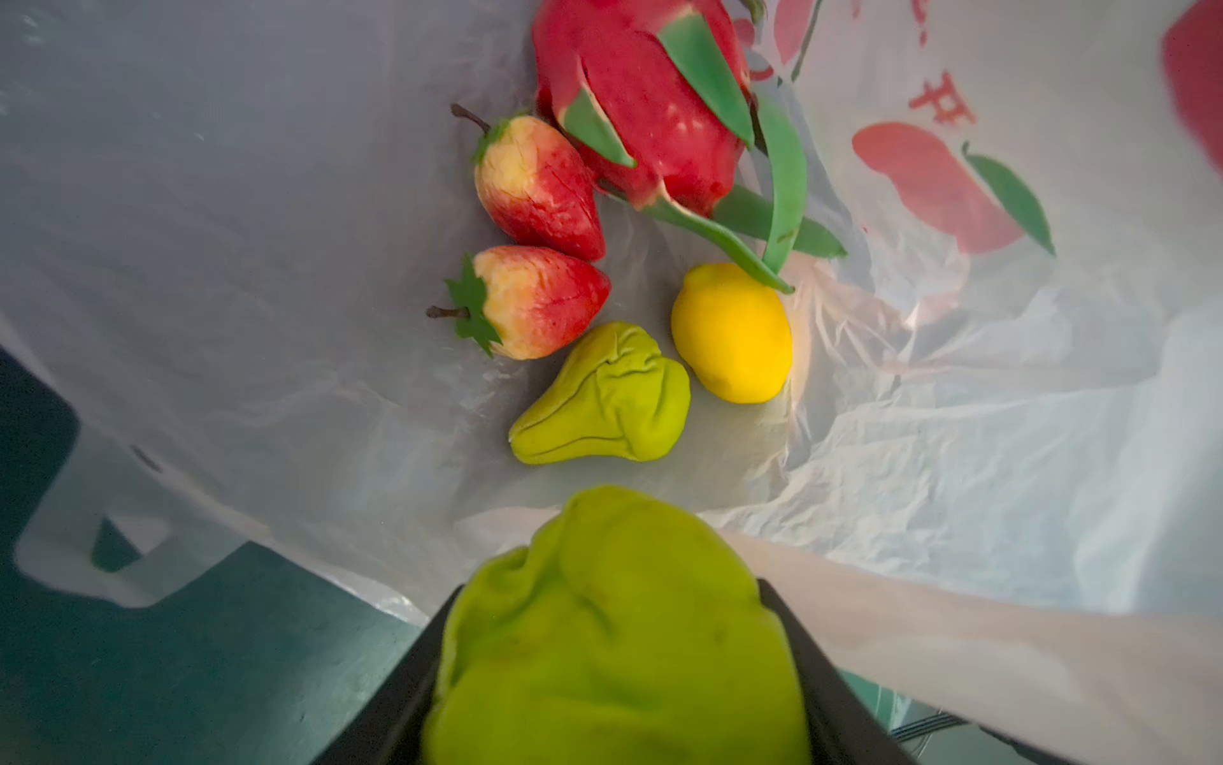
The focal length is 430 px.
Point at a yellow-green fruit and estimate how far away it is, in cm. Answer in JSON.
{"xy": [613, 407], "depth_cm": 19.4}
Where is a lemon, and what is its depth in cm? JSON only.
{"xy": [728, 314], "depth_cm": 22.9}
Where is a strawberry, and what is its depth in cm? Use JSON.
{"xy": [529, 296], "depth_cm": 17.4}
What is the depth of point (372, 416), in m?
0.19
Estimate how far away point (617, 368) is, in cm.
19.3
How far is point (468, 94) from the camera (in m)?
0.22
